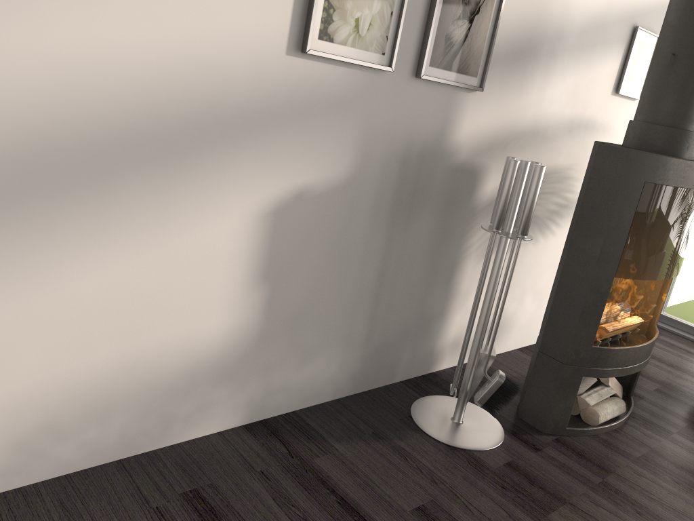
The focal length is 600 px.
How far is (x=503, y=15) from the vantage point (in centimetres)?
246

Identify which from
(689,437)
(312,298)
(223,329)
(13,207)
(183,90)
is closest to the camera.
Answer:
(13,207)

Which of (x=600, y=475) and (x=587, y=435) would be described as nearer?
(x=600, y=475)

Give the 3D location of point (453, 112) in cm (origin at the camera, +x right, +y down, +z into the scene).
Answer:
(43, -51, 245)

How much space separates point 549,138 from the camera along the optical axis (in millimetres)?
2974

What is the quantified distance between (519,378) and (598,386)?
15.0 inches

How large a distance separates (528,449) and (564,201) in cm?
141

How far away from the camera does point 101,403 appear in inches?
71.8

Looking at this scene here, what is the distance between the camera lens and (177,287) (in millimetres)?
1867

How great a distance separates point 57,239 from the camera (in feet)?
5.20

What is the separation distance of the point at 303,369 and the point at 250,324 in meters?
0.37

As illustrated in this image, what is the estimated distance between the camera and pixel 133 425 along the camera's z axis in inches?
75.7

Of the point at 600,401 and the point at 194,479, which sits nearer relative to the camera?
the point at 194,479

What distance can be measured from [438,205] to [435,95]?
0.47 m

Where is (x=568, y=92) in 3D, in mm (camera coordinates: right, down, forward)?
(1089, -711, 2956)

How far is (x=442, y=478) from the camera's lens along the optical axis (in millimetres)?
2150

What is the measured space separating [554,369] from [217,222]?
156 centimetres

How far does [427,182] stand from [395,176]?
201mm

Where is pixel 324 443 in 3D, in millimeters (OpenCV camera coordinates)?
(-84, 762, 2222)

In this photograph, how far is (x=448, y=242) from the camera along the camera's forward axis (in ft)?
8.88

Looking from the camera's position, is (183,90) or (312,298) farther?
(312,298)

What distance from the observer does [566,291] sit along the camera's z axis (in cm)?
248

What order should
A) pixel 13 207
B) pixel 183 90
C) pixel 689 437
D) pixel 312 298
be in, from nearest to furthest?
pixel 13 207, pixel 183 90, pixel 312 298, pixel 689 437
